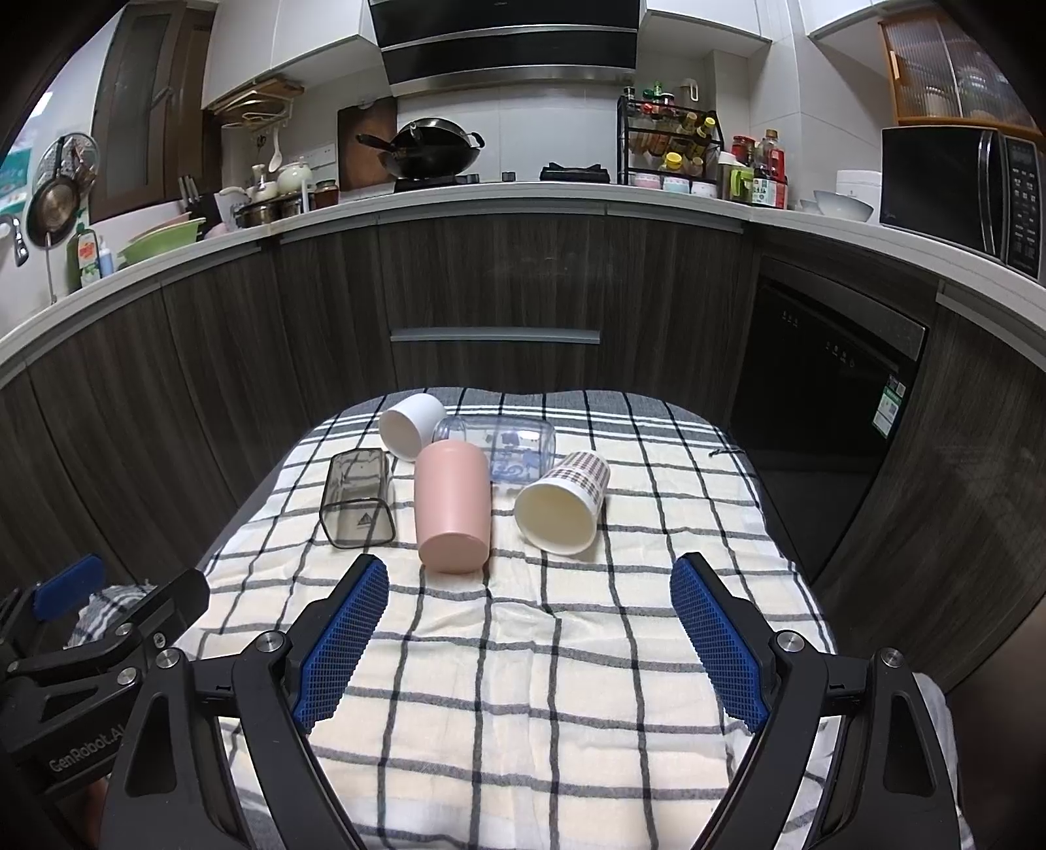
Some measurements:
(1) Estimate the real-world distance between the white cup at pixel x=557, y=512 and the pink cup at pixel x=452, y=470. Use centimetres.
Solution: Looks like 9.8 centimetres.
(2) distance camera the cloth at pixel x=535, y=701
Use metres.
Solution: Maybe 0.234 metres.
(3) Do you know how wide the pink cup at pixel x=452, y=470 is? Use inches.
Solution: Around 2.6 inches across.
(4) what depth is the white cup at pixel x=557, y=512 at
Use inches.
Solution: The white cup at pixel x=557, y=512 sits about 13.1 inches away.
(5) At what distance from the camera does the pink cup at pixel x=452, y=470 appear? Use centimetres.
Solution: Looks like 34.8 centimetres.
